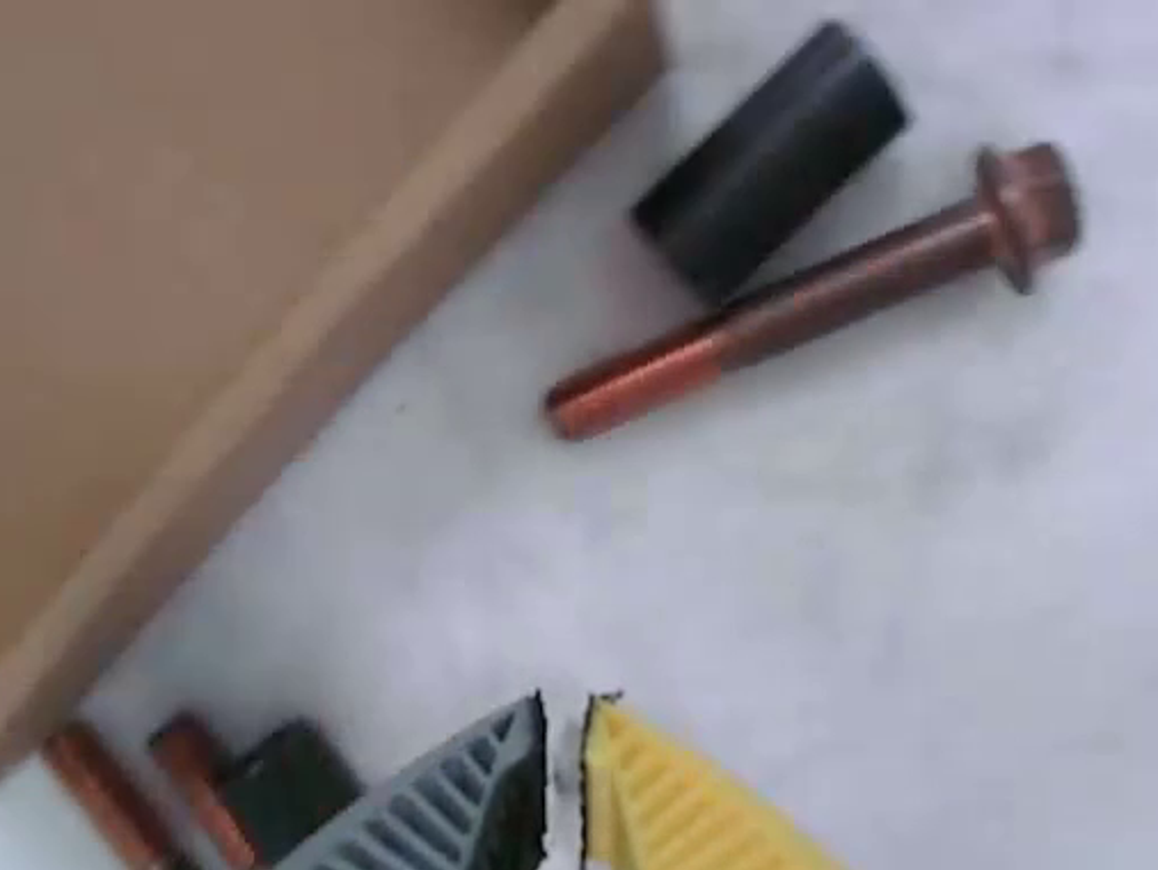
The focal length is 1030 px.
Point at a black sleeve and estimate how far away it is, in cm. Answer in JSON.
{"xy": [772, 159], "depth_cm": 15.2}
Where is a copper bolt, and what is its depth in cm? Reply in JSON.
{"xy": [820, 298], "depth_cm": 15.8}
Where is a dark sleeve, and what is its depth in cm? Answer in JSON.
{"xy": [296, 788], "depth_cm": 18.5}
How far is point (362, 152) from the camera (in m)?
0.17
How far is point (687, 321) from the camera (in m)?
0.17
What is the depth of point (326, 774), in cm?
18.7
